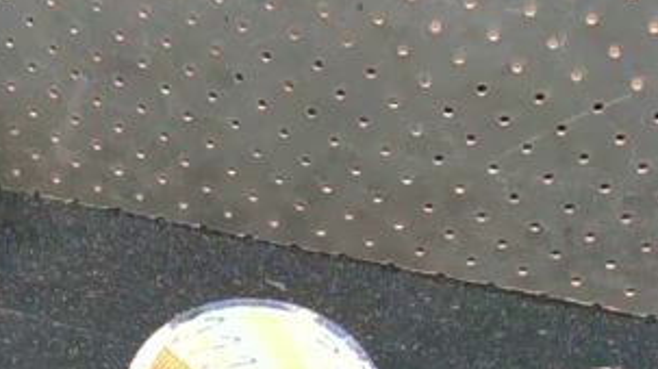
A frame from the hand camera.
Q: what is distance of the spot at (372, 16) to the camera
a. 329mm b. 621mm c. 1170mm d. 175mm
A: a
Q: From the camera's point of view, which is nearer: the spot at (70, 367) or the spot at (46, 185)?
a. the spot at (70, 367) b. the spot at (46, 185)
A: a
Q: is the camera less than 500mm away from the spot at (576, 183)
a. No b. Yes
A: b
Q: Estimate the camera's range to the spot at (396, 235).
a. 705mm b. 2500mm c. 1328mm d. 374mm
A: d
Q: Report the depth value at the spot at (326, 9).
a. 1157mm b. 762mm c. 331mm d. 503mm
A: c
Q: From the camera, how far is the spot at (465, 133)?
a. 571mm b. 943mm c. 209mm d. 346mm
A: d
